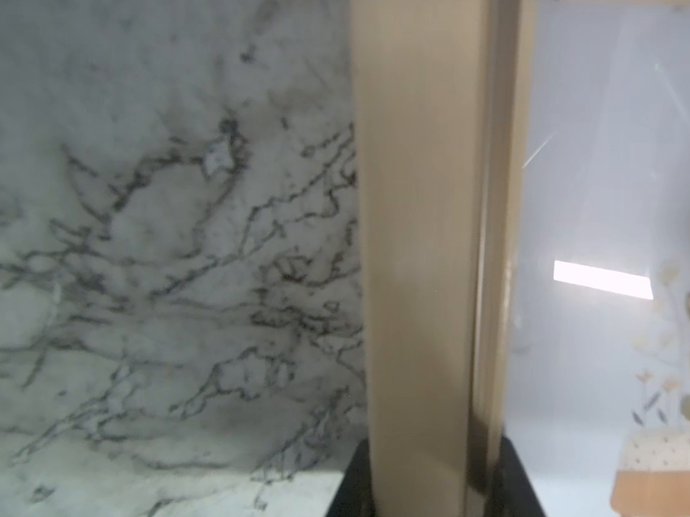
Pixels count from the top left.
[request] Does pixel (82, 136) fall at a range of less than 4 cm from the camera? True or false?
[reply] False.
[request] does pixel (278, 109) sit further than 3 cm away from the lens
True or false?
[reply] True.
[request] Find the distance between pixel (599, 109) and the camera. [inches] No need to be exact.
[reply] 2 in.
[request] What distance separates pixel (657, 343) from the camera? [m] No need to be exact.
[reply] 0.07 m.
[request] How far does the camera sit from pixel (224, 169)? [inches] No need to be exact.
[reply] 3 in.
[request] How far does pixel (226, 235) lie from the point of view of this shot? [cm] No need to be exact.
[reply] 8 cm.
